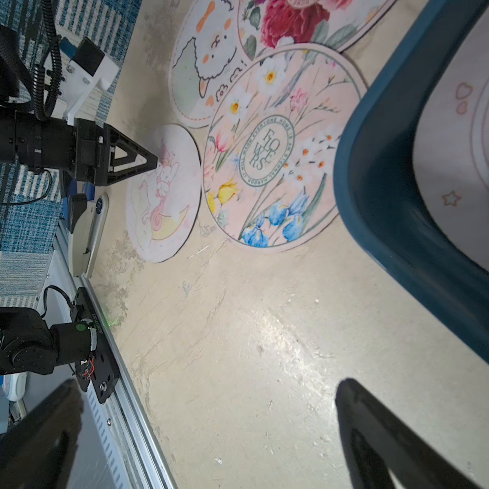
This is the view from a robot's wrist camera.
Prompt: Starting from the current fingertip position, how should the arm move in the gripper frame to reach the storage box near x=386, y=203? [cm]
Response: 10.6 centimeters to the right, 3.4 centimeters up, 9.8 centimeters forward.

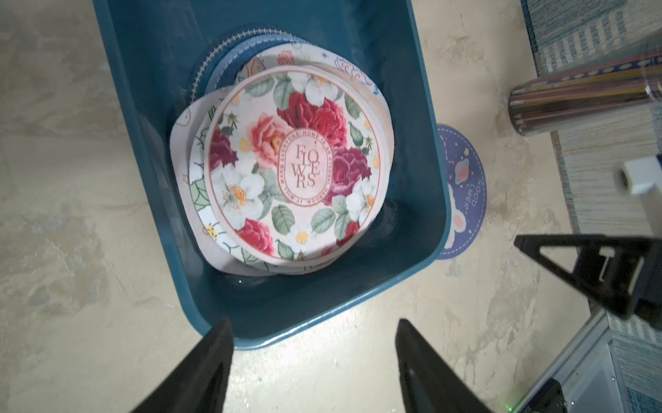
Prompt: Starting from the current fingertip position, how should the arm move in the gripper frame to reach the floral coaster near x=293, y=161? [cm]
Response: 3.0 centimeters to the left, 2.3 centimeters up, 14.7 centimeters forward.

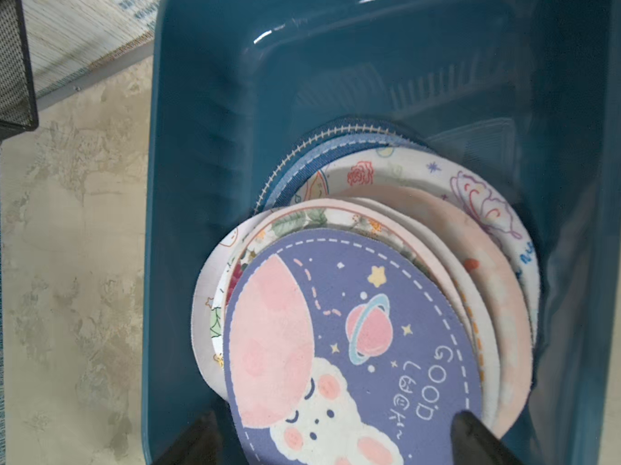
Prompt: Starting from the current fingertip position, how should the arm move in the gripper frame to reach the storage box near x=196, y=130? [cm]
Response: 10.8 centimeters to the left, 6.6 centimeters up, 18.7 centimeters forward.

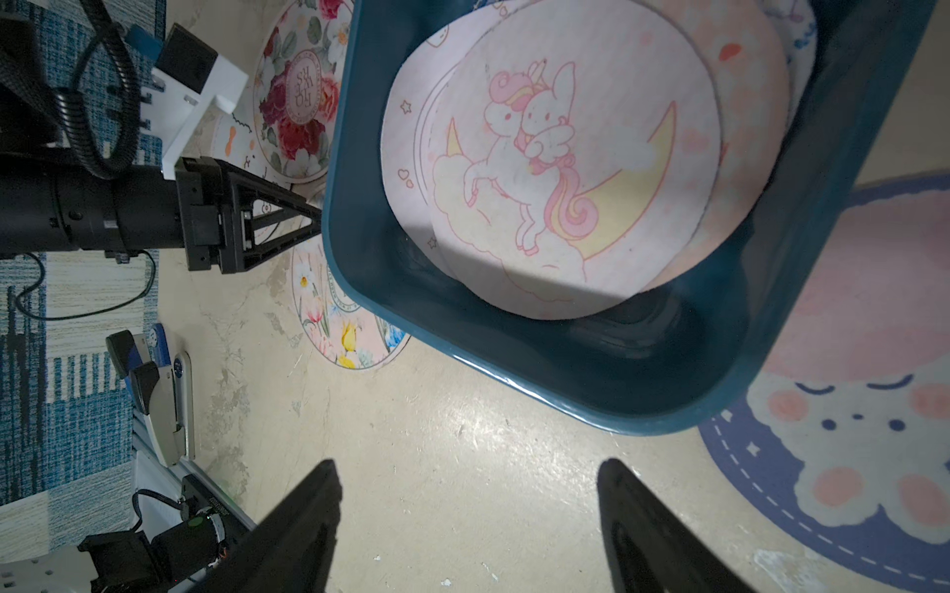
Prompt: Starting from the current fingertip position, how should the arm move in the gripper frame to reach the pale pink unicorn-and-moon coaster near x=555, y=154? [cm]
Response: 5.0 centimeters to the right, 6.8 centimeters up, 15.4 centimeters forward.

